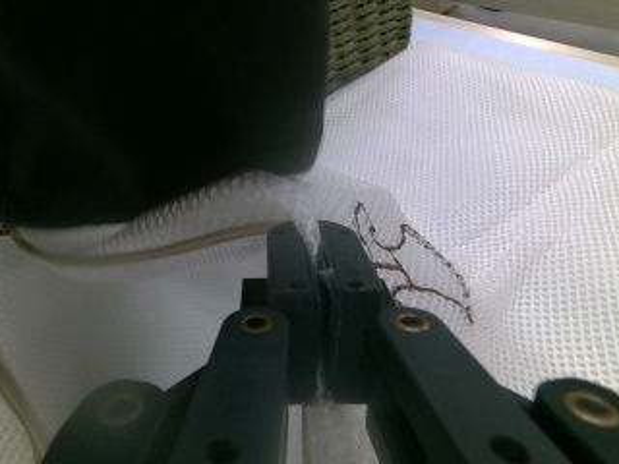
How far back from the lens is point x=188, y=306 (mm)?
202
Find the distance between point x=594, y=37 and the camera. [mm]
1264
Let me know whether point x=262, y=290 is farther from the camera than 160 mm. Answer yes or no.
No.
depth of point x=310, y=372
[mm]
82
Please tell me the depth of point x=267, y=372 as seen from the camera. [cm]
6.0
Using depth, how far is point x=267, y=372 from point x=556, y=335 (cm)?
19.2
